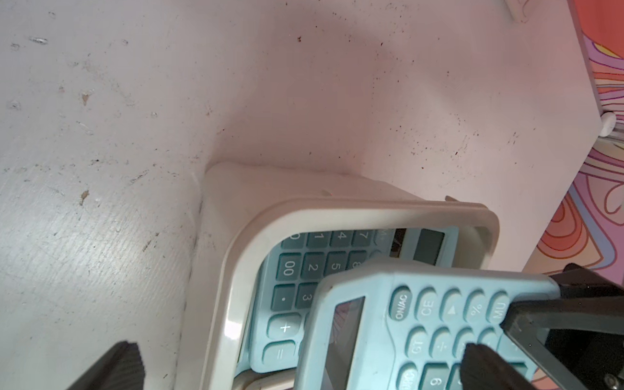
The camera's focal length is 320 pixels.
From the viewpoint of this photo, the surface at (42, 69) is 189 mm away.
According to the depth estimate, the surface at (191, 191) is 261 mm from the camera.
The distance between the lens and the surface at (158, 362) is 303 mm.
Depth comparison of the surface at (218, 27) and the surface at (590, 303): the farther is the surface at (218, 27).
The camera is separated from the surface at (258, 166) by 280 mm.
